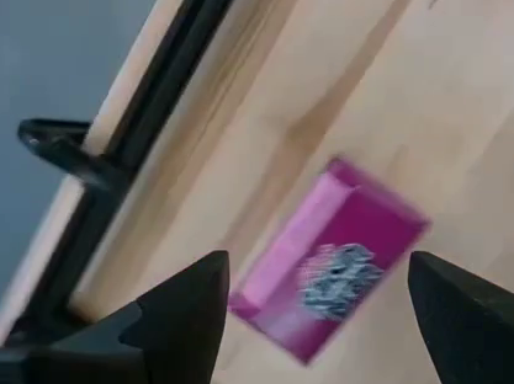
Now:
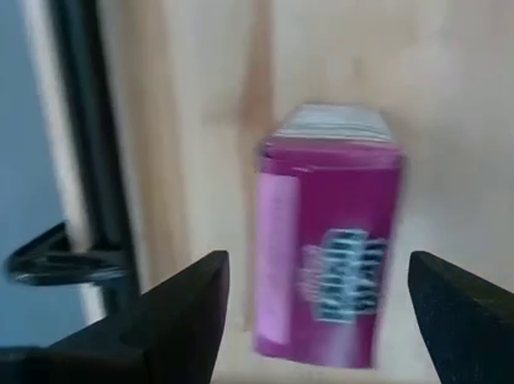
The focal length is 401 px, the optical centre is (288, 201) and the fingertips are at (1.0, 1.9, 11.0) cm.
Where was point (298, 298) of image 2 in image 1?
[293, 279]
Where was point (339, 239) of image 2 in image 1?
[350, 253]
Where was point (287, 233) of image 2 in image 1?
[317, 226]
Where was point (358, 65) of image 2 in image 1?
[400, 152]
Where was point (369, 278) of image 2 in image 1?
[353, 292]
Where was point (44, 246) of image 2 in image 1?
[63, 130]
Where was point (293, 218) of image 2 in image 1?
[328, 218]
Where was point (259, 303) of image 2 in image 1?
[260, 266]
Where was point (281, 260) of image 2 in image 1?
[300, 243]
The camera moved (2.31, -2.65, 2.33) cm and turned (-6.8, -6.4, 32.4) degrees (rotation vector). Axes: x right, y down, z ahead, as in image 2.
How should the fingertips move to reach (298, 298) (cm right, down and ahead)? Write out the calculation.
Match in image 1: (293, 279)
Lens distortion: small
Without the rotation = (293, 279) rotated by (6.8, 6.4, -32.4) degrees = (363, 207)
Disparity in y = 207 - 298 = -91 px
Pixels from centre = 207 - 201 = 6 px
Depth = (focal length * move down - pixels from centre * move ahead) / disparity = (401 * (-2.65) - 6 * 2.33) / (-91) = (-1062.65 - 13.98) / (-91) = -1076.63 / (-91) = 11.8 cm
Right of the camera = (x - centre x) * depth / focal length = (298 - 288) * 11.8 / 401 = 0.3 cm
Down from the camera = (y - centre y) * depth / focal length = (298 - 201) * 11.8 / 401 = 2.9 cm
Offset = (right, down, depth) - fingertips = (0.3, 2.9, 11.8) - (1.0, 1.9, 11.0) = (-0.7, 1.0, 0.8) cm
Is that point where the fingertips would close? maybe
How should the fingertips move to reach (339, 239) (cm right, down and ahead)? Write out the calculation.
Match in image 1: (350, 253)
Lens distortion: small
Without the rotation = (350, 253) rotated by (6.8, 6.4, -32.4) degrees = (400, 154)
Disparity in y = 154 - 239 = -85 px
Pixels from centre = 154 - 201 = -47 px
Depth = (focal length * move down - pixels from centre * move ahead) / disparity = (401 * (-2.65) - (-47) * 2.33) / (-85) = (-1062.65 - (-109.51)) / (-85) = -953.14 / (-85) = 11.2 cm
Right of the camera = (x - centre x) * depth / focal length = (339 - 288) * 11.2 / 401 = 1.4 cm
Down from the camera = (y - centre y) * depth / focal length = (239 - 201) * 11.2 / 401 = 1.1 cm
Offset = (right, down, depth) - fingertips = (1.4, 1.1, 11.2) - (1.0, 1.9, 11.0) = (0.4, -0.8, 0.2) cm
Is that point where the fingertips would close? maybe
